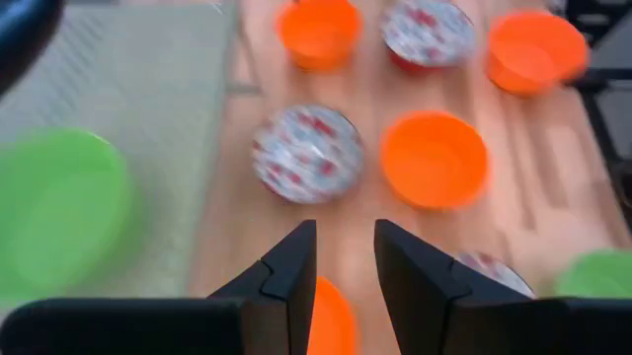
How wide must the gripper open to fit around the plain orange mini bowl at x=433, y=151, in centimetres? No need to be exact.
12
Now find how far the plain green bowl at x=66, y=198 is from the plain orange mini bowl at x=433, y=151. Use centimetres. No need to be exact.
38
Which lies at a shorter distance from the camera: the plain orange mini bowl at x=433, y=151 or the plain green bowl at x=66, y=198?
plain green bowl
